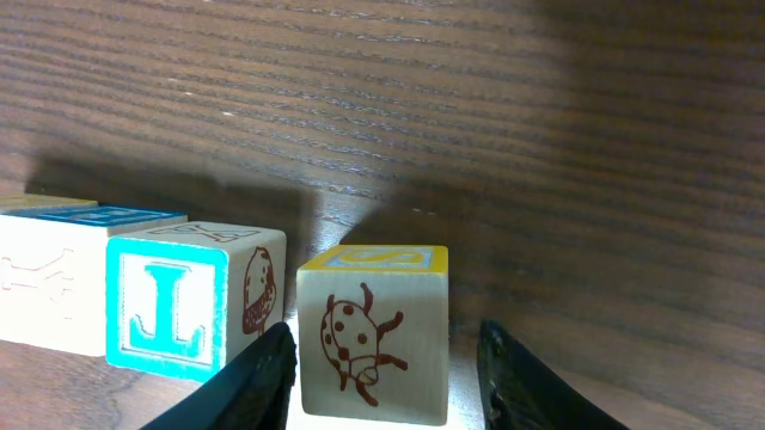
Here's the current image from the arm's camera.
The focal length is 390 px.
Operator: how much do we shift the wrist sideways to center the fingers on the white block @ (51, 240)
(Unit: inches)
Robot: That's 3in to the left.
